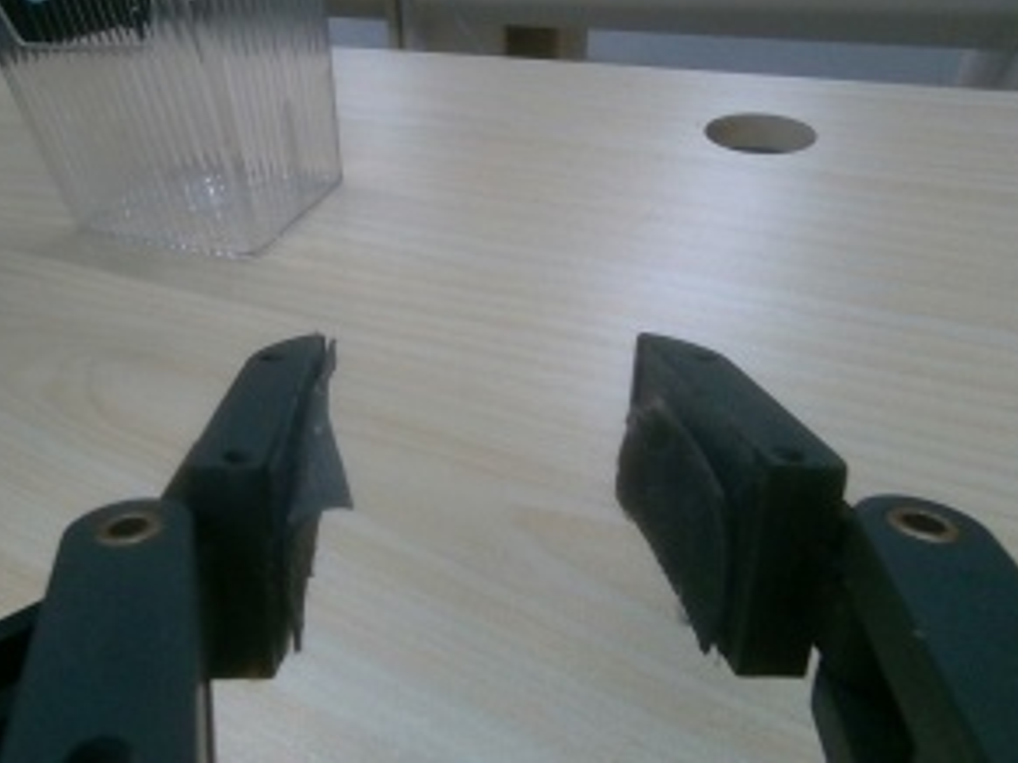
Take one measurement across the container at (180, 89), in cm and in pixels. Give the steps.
Real size ~ 12.5 cm
Opposite edges: (17, 102), (331, 76)
Size in the image = sqrt((331 - 17)**2 + (102 - 76)**2) = 315 px
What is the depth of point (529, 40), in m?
2.214
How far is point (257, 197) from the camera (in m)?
0.297
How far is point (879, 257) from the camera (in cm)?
27.1
